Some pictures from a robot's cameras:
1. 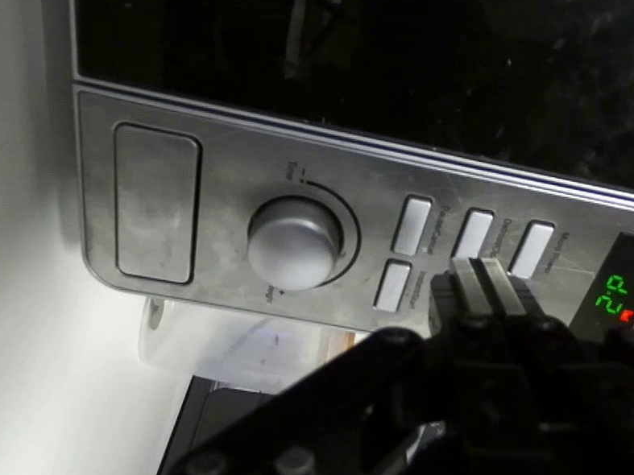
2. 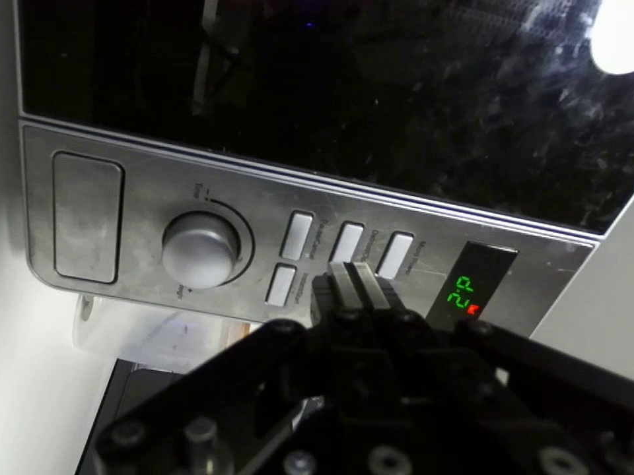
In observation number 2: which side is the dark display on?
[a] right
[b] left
a
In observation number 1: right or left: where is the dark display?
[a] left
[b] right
b
